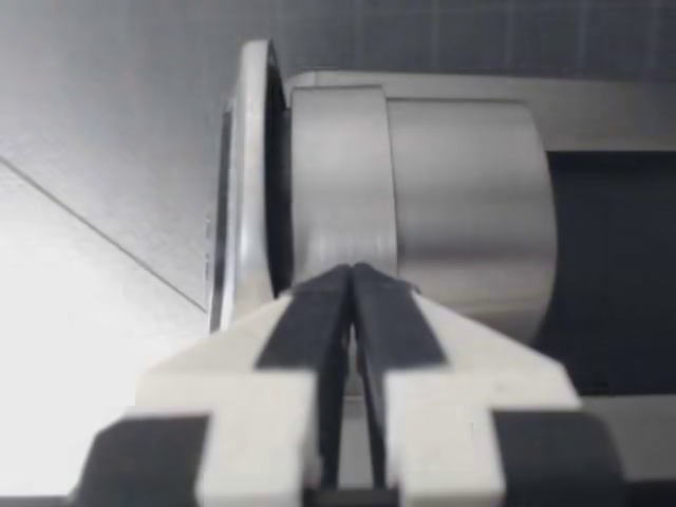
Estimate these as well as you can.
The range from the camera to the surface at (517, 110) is 23 cm.
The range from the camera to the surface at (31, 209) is 45 cm.
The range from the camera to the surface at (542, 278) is 22 cm.
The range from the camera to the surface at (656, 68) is 49 cm.
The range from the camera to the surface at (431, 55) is 46 cm.
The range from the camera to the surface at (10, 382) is 50 cm.
